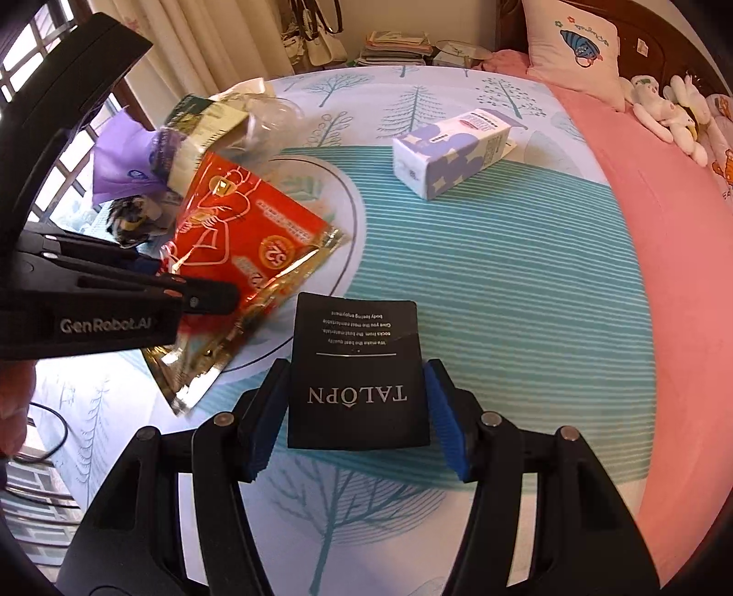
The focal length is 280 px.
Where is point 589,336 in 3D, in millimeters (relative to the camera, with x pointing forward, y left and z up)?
(126, -138, -29)

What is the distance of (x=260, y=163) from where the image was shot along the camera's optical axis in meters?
0.246

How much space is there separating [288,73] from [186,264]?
843 millimetres

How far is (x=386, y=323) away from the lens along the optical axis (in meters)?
0.133

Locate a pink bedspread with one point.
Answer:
[677, 275]

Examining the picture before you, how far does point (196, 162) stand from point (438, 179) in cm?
18.4

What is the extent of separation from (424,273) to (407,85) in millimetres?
291

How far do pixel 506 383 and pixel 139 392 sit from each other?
0.808 feet

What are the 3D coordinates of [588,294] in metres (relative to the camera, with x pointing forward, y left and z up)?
(0.139, -0.148, -0.003)

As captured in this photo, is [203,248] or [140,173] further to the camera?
[140,173]

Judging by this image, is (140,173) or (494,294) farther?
(140,173)

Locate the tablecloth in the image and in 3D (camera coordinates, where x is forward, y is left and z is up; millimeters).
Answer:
[503, 275], at (156, -87, 8)

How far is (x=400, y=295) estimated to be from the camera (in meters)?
0.160

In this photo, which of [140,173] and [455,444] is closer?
[455,444]

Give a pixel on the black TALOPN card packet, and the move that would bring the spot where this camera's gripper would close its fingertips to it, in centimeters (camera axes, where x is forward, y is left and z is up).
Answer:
(358, 372), offset (-0.9, 0.2, 0.0)

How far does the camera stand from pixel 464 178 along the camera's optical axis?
0.634 ft

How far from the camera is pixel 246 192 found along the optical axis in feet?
0.523

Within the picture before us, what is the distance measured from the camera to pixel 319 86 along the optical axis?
0.335 meters

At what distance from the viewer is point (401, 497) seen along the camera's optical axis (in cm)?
10.9

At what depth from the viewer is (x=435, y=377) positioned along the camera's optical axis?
0.103 m
